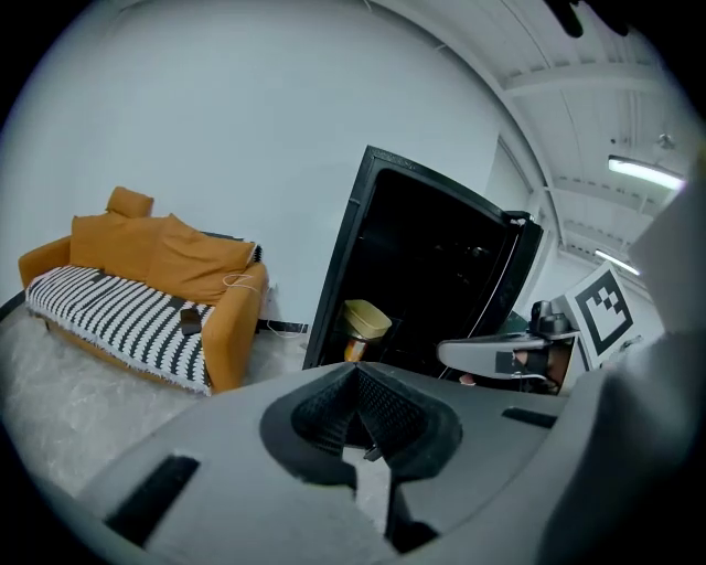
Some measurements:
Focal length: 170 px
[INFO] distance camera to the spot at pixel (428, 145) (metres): 0.84
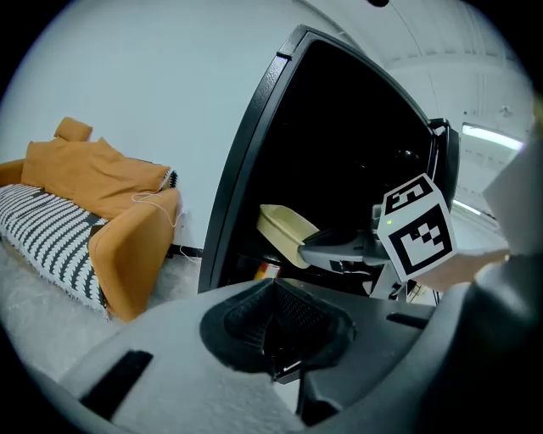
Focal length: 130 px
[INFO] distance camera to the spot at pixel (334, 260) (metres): 0.14
